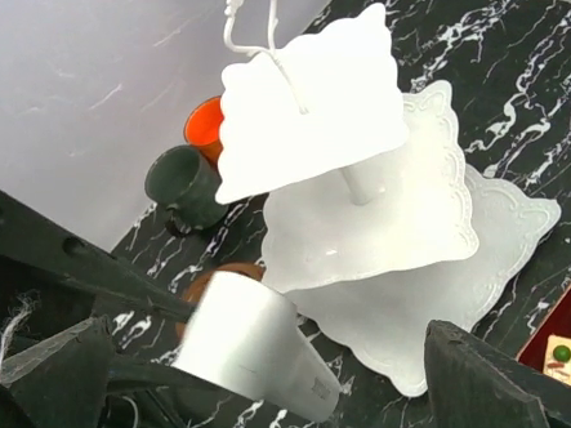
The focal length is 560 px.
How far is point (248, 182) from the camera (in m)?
0.418
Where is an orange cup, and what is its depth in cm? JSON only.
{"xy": [206, 117], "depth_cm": 77.4}
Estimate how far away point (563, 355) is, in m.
0.461
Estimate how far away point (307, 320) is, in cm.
64.7
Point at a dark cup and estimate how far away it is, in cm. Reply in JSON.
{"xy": [184, 179], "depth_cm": 76.1}
